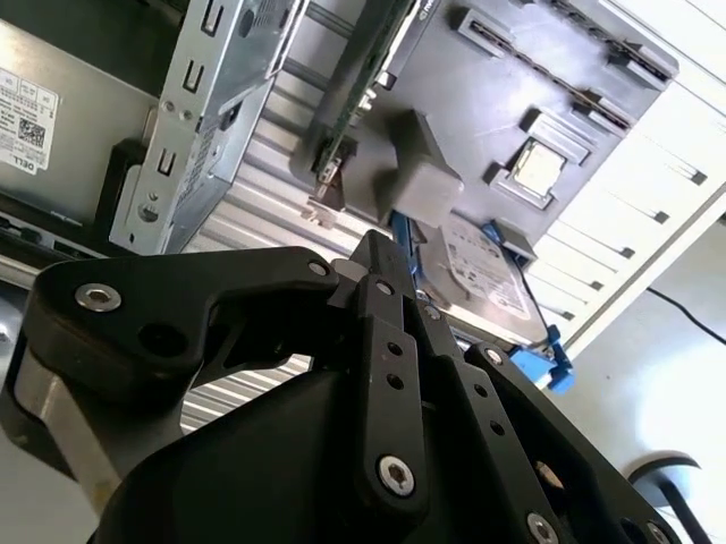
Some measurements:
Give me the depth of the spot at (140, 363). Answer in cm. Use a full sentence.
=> From the lens, the spot at (140, 363) is about 6.4 cm away.
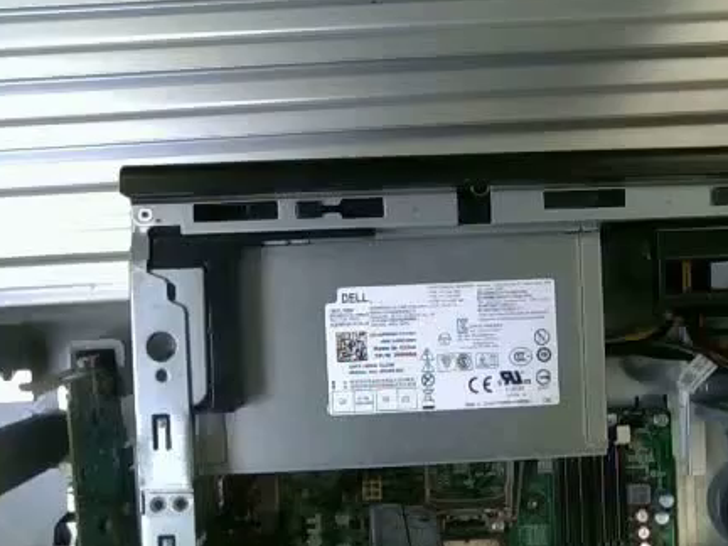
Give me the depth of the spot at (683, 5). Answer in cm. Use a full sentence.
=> From the lens, the spot at (683, 5) is about 38.3 cm away.
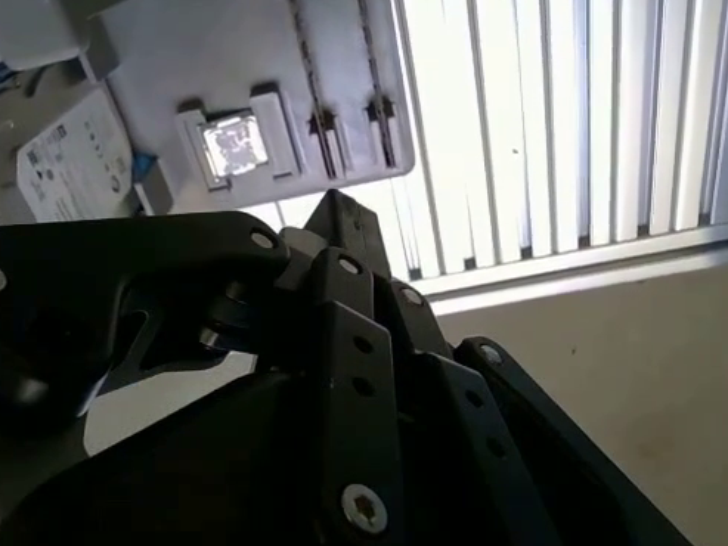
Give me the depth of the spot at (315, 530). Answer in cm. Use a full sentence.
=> From the lens, the spot at (315, 530) is about 6.1 cm away.
